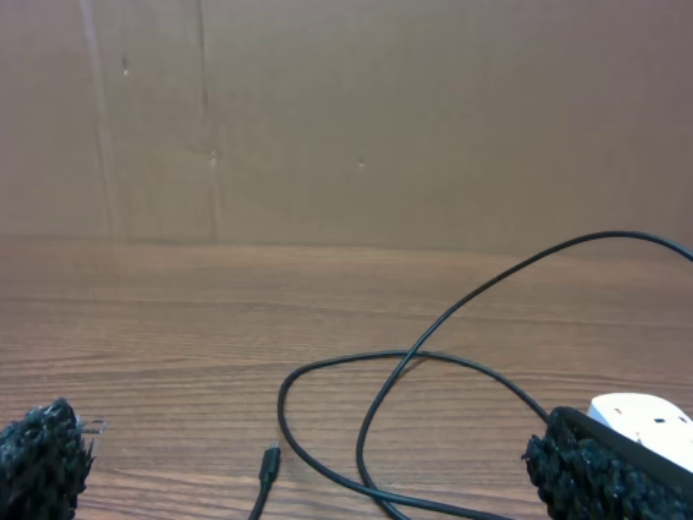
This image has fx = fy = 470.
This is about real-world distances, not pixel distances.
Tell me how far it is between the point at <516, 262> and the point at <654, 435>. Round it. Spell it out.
thirty-three centimetres
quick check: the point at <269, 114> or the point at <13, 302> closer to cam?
the point at <13, 302>
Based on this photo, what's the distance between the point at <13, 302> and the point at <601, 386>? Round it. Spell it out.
fifty-eight centimetres
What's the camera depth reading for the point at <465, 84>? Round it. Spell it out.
fifty-six centimetres
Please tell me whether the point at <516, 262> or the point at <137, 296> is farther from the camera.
the point at <516, 262>
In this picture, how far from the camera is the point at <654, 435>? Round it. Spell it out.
thirty centimetres
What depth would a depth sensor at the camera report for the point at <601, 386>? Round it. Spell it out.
forty centimetres
